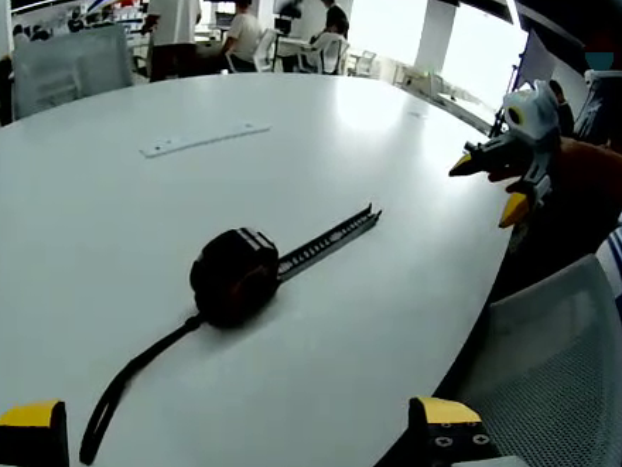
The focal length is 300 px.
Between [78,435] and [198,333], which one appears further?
[198,333]

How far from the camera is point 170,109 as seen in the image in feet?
2.22

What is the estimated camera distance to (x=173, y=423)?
18.7 centimetres

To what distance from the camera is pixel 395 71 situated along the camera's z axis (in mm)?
4530

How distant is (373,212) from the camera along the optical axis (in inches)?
19.05

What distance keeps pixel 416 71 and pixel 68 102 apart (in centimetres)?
502.1

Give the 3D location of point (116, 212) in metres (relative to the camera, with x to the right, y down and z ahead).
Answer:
(-0.264, -0.033, 0.350)

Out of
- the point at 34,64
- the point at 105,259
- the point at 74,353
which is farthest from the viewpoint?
the point at 34,64

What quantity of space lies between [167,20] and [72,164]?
335.6 centimetres

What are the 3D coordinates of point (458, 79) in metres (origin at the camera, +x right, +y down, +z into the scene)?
(2.475, -2.434, 3.948)

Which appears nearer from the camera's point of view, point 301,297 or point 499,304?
point 301,297

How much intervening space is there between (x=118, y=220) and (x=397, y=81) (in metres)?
5.31

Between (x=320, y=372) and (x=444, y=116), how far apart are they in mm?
1516

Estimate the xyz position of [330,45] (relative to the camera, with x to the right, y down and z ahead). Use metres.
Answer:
(0.336, -2.240, 3.114)

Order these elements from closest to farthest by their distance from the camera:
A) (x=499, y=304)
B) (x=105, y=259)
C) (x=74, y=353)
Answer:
(x=74, y=353)
(x=105, y=259)
(x=499, y=304)

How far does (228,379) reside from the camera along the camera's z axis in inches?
9.11

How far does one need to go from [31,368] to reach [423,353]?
0.41 meters

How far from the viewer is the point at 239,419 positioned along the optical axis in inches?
8.17

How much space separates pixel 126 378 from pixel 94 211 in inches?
10.21

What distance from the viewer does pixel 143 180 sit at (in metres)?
0.42

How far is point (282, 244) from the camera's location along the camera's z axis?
37.5cm

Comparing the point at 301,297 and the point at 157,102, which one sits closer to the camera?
the point at 301,297

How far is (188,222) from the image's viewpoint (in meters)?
0.37
